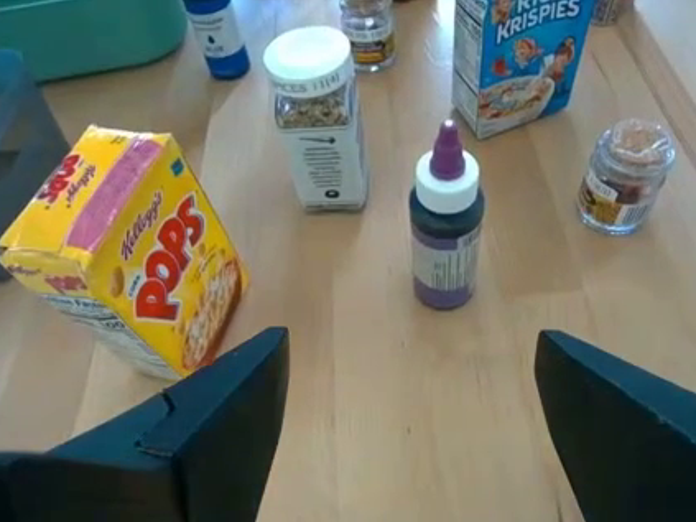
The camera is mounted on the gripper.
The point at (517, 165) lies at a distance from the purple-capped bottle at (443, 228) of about 14.4 cm.
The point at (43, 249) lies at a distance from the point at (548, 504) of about 23.7 cm.
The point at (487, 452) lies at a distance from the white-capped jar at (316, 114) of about 19.2 cm.
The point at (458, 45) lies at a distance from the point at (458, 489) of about 26.7 cm.
